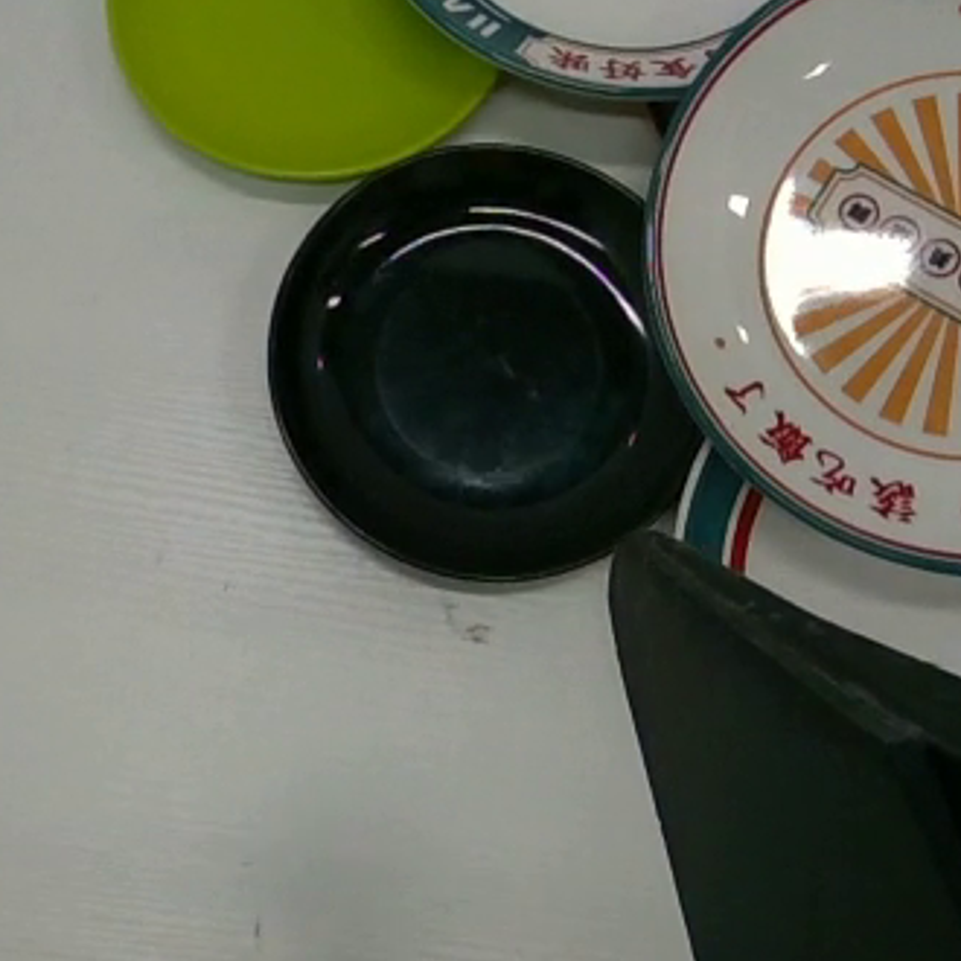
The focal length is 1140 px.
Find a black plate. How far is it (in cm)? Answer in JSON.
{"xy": [476, 400], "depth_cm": 38.7}
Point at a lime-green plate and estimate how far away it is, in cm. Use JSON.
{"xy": [266, 39], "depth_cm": 42.1}
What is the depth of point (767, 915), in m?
0.10
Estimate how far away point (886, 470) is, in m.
0.35
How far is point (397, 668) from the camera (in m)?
0.38
